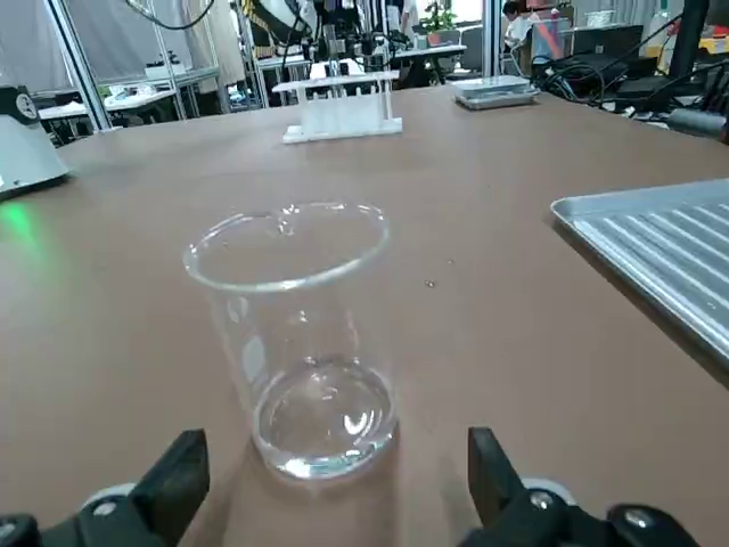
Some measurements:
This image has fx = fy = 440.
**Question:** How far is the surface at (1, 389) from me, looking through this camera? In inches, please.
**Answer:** 10.4in, roughly.

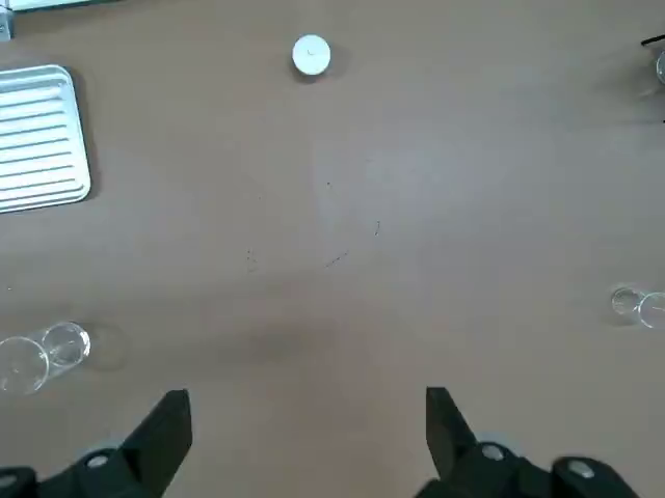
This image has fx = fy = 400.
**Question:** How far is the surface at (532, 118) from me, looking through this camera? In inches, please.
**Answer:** 23.0in, roughly.

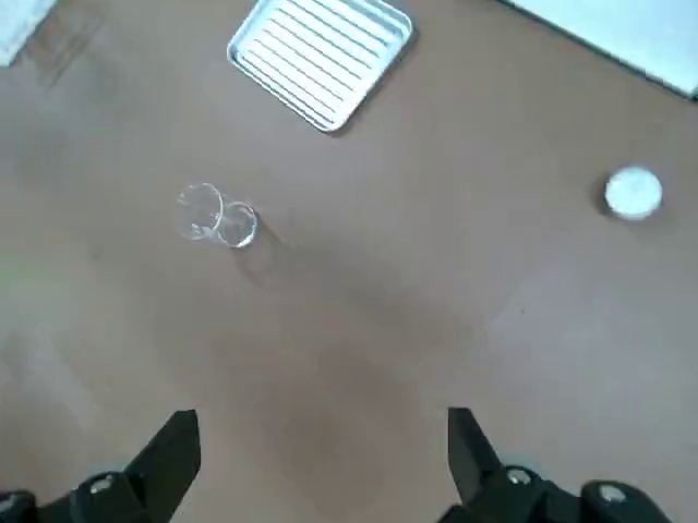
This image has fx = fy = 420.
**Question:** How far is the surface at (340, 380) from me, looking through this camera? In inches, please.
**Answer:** 22.5in, roughly.

